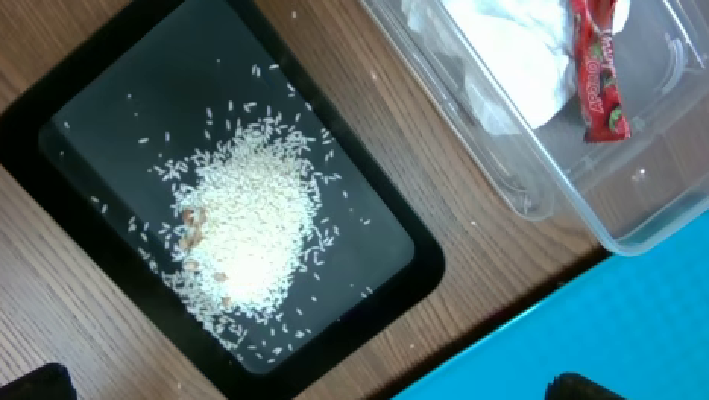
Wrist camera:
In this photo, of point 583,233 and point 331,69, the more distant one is point 583,233.
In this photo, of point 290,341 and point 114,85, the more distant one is point 290,341.
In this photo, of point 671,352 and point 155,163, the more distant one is point 671,352.
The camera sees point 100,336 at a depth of fourteen inches.
